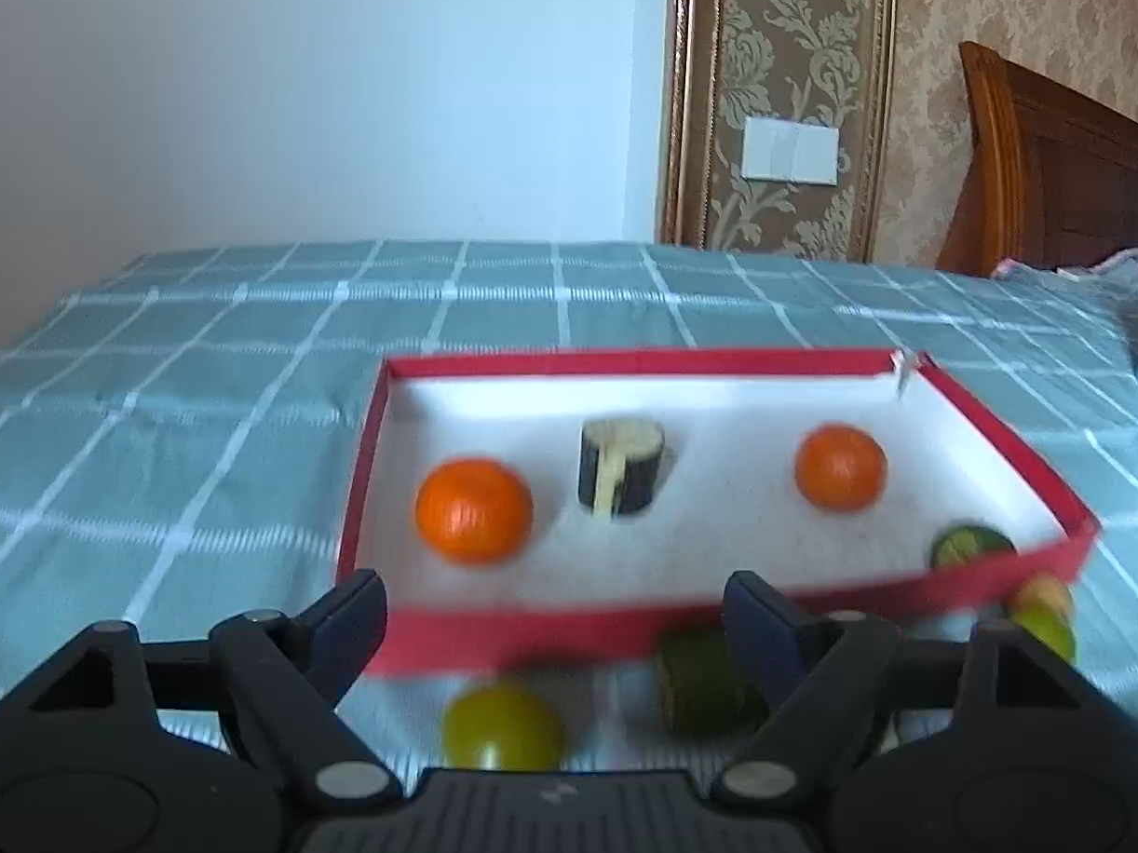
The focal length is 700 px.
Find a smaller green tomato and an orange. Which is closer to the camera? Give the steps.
Smaller green tomato: at (506, 728), depth: about 16.5 cm
Orange: at (474, 510), depth: about 24.5 cm
Comparison: 16.5 < 24.5
Closer to the camera: smaller green tomato
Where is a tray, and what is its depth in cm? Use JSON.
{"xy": [707, 510], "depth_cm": 30.0}
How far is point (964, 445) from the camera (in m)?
0.340
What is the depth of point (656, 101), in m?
0.852
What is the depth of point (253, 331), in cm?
47.2
